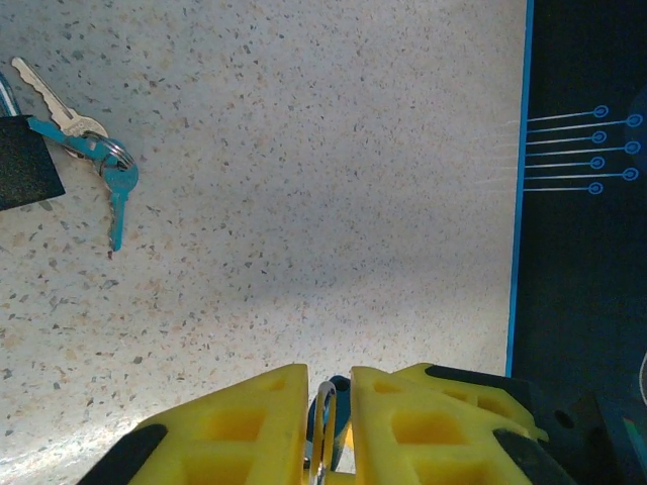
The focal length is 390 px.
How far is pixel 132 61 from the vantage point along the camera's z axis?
6.41 inches

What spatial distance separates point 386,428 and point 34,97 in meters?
0.16

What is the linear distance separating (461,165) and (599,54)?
1.132ft

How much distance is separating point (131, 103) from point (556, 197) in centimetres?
61.5

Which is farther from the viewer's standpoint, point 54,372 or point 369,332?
point 369,332

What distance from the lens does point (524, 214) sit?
0.63 m

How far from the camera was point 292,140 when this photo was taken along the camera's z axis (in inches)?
9.19

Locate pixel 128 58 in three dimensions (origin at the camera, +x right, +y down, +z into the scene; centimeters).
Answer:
(-8.1, -7.6, 16.1)

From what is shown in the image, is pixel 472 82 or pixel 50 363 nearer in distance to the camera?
pixel 50 363

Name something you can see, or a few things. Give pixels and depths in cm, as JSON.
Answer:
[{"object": "black padlock", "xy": [22, 162], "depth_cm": 12.7}, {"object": "thin steel shackle", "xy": [324, 419], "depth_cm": 11.9}]

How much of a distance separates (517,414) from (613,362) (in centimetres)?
56.3

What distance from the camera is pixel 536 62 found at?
617 mm

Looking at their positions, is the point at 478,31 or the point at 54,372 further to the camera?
the point at 478,31

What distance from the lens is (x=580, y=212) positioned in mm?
576

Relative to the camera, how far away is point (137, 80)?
0.17 m

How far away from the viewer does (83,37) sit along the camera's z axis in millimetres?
149

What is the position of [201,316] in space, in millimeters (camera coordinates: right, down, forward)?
(-60, 37, 194)

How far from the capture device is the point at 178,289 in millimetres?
184
